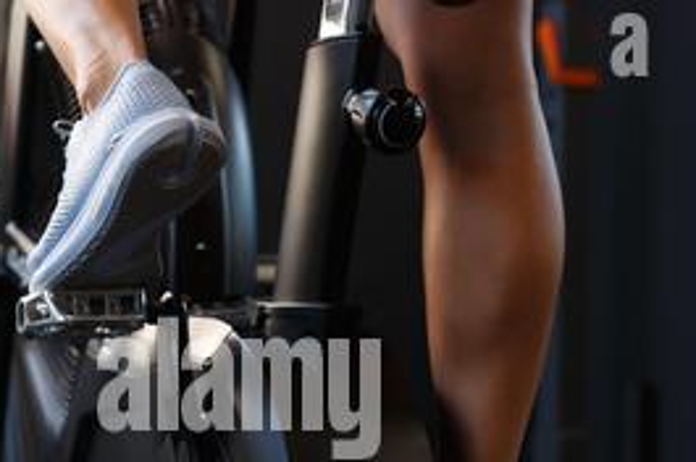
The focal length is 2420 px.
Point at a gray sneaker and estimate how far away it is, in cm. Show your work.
Location: (124, 185)
Edges: (66, 287), (177, 87)
Apparent size = sqrt((177 - 66)**2 + (287 - 87)**2) = 229 px
Physical size ~ 22.0 cm
Distance = focal length * physical size / apparent size = 2420 * 22.0 / 229 = 232.5 cm
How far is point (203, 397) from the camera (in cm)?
248.5
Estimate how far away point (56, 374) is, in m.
3.007
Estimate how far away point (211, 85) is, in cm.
269.5
